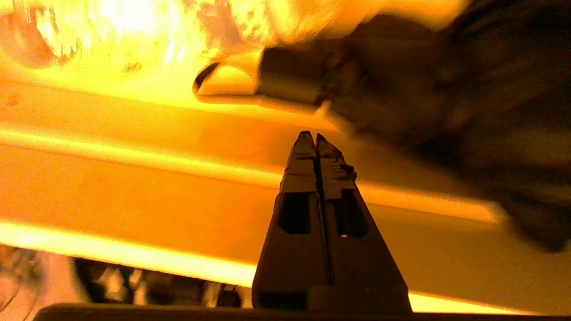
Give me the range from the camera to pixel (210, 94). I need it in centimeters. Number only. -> 19.2
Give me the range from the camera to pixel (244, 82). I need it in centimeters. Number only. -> 19.1
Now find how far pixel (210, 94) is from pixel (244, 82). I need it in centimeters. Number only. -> 2.4
